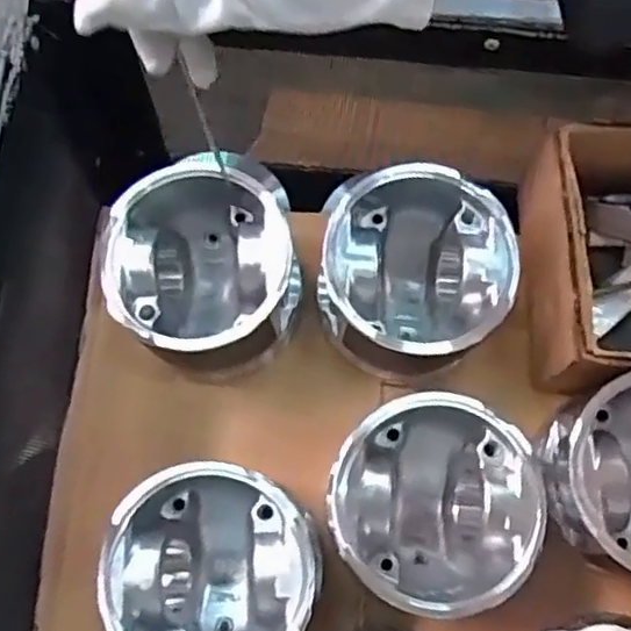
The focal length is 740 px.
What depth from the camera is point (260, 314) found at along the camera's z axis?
1.359ft

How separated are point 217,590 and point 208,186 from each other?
0.239 m

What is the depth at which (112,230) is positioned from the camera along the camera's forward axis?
435 millimetres

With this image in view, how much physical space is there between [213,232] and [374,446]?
17.7 centimetres

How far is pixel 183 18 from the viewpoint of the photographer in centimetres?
27.9

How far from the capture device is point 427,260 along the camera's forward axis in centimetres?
47.2

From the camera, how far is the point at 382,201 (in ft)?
1.508

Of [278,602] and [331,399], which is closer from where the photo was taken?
[278,602]

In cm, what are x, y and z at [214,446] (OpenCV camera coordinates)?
(-6.7, 8.7, 48.4)

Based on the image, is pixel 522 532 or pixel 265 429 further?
pixel 265 429

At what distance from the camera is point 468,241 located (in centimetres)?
43.6

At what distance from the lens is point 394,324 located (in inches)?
18.25

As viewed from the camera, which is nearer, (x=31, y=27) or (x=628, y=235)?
(x=31, y=27)

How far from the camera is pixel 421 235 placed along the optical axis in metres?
0.466

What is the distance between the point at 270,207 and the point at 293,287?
0.059 m

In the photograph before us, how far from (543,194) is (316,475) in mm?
233

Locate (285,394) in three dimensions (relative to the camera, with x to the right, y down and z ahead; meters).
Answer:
(-0.020, 0.053, 0.493)

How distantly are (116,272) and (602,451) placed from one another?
293mm

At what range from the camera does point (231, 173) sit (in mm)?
433

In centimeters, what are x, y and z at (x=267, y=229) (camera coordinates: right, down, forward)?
(-2.8, -5.0, 43.1)

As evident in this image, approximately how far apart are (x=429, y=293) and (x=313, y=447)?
0.126 metres
